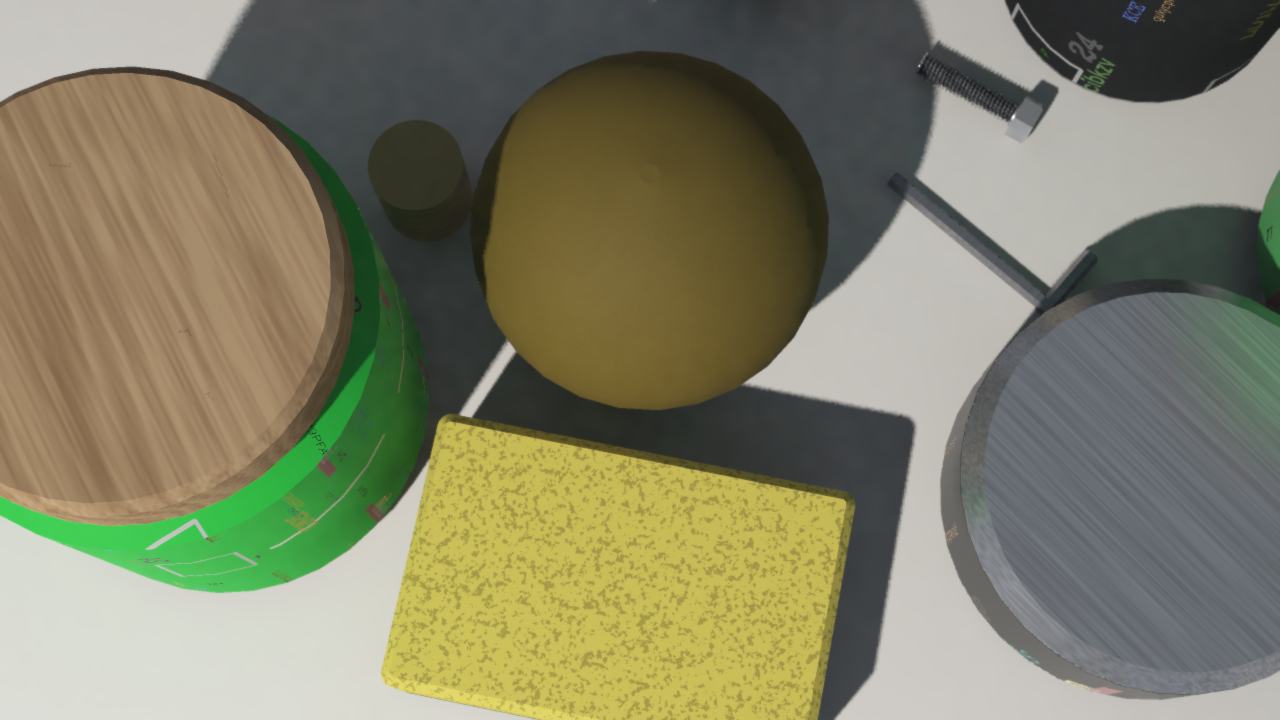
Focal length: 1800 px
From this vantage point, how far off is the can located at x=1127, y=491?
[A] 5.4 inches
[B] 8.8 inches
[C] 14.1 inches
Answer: [C]
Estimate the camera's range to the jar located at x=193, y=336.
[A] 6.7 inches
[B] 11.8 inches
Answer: [B]
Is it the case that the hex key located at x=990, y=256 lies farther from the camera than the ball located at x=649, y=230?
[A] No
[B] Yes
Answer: [B]
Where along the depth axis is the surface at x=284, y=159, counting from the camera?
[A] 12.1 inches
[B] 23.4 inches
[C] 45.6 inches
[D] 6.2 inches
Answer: [A]
